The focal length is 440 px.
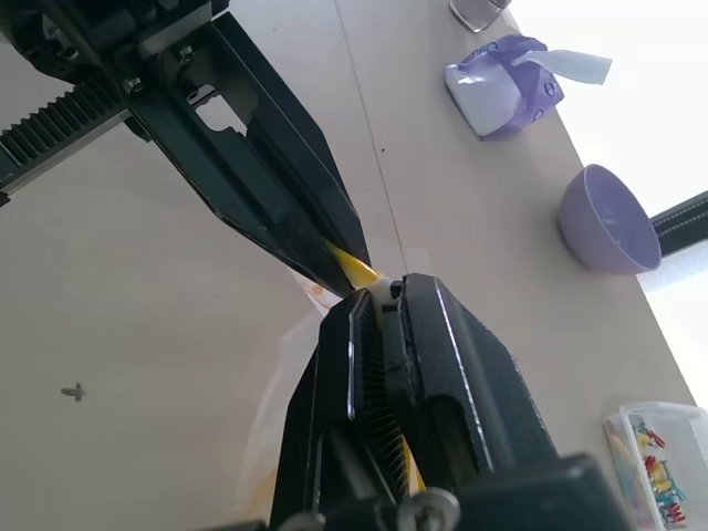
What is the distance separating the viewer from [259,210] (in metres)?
0.114

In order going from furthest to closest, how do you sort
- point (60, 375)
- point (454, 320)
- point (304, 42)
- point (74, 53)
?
point (304, 42) → point (60, 375) → point (74, 53) → point (454, 320)

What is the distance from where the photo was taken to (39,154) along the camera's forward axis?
11.3cm

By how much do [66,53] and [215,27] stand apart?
1.54 inches

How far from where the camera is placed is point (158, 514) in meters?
0.182

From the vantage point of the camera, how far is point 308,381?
7.2cm

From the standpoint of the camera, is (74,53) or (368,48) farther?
(368,48)

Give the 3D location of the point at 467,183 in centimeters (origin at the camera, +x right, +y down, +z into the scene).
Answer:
(12.3, -8.5, 45.3)

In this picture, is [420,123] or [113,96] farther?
[420,123]

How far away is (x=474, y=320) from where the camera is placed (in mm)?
73

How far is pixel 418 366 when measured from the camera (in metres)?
0.064

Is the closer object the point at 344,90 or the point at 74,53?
the point at 74,53

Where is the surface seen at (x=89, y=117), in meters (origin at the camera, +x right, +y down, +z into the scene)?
(-0.068, -0.039, 0.114)

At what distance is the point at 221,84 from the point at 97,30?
0.031m

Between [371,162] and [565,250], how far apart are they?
0.971ft

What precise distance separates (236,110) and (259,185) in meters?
0.026

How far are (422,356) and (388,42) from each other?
46.9 centimetres

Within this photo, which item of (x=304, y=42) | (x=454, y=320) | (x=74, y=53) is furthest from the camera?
(x=304, y=42)

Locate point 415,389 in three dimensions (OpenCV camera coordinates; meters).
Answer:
(0.010, 0.018, 0.062)

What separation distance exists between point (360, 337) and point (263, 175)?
61 millimetres

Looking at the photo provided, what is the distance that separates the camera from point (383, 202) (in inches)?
14.01

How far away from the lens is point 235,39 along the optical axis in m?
0.115

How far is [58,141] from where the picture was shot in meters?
0.113
